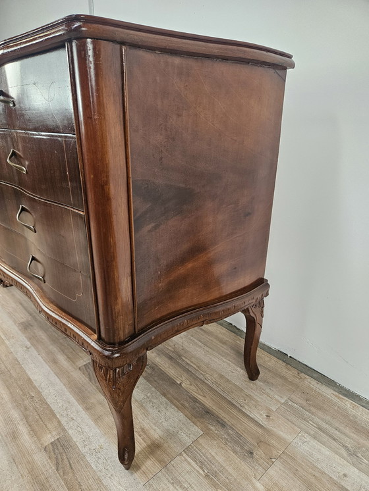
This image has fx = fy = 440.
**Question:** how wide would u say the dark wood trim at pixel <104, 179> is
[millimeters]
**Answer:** I'd put it at 77 millimeters.

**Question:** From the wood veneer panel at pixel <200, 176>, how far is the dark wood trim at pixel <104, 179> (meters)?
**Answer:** Just about 0.238 meters.

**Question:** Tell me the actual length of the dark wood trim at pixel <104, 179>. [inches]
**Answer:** 23.2 inches, roughly.

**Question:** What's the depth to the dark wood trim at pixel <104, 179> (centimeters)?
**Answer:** Looks like 84.9 centimeters.

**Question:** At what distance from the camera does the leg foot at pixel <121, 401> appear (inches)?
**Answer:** The leg foot at pixel <121, 401> sits about 40.9 inches away.

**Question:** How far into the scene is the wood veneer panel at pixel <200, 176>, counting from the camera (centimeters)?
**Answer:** Estimated at 98.9 centimeters.

